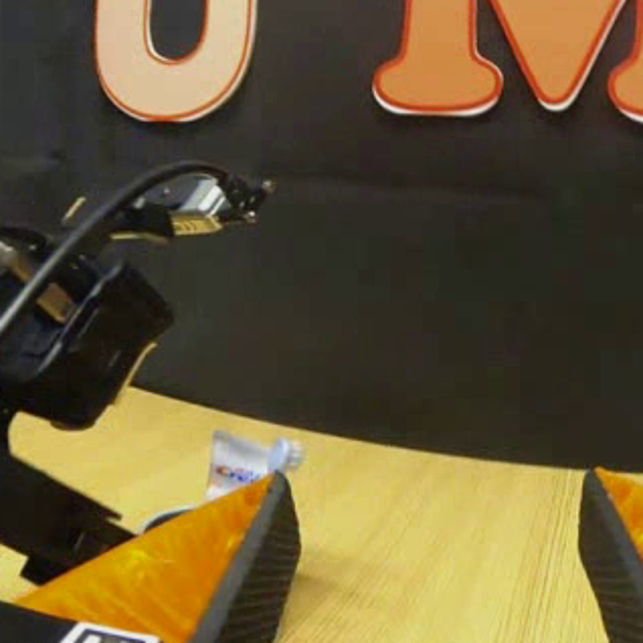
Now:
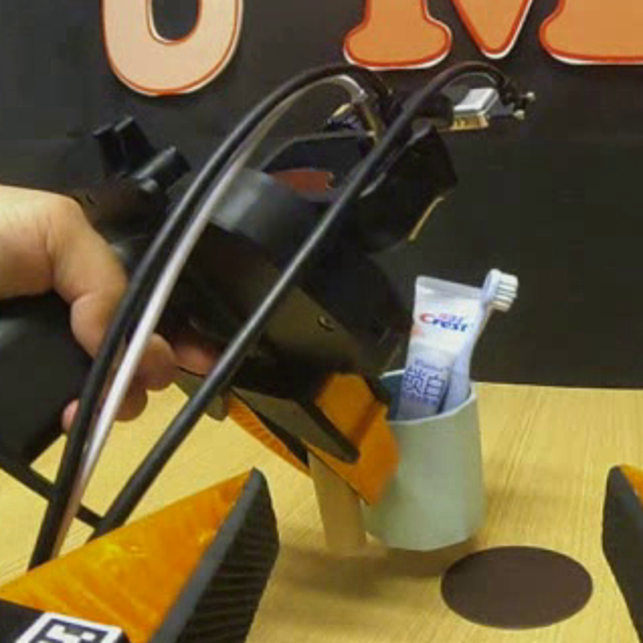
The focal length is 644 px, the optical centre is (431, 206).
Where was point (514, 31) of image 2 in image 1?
[578, 79]
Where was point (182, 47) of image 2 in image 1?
[183, 68]
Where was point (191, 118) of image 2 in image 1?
[185, 150]
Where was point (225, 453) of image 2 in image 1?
hidden
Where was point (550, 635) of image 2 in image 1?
out of view
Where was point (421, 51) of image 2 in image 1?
[466, 95]
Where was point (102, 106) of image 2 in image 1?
[88, 127]
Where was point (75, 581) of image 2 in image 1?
on the gripper
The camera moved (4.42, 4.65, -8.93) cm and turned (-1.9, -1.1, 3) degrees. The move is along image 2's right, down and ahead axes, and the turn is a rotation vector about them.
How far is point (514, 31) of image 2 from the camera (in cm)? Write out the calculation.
In image 1: (578, 79)
Lens distortion: too large to triangulate
Estimated depth ≈ 59.1 cm
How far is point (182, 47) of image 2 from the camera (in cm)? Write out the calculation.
In image 1: (183, 68)
Lens distortion: too large to triangulate
Estimated depth ≈ 73.6 cm
